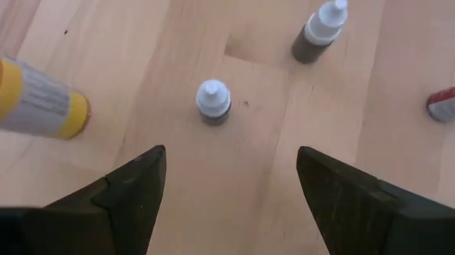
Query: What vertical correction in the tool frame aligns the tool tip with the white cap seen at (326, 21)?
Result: I'd say 6.0 cm up.
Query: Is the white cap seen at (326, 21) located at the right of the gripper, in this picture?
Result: yes
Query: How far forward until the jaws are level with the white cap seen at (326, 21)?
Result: Close to 3.6 cm.
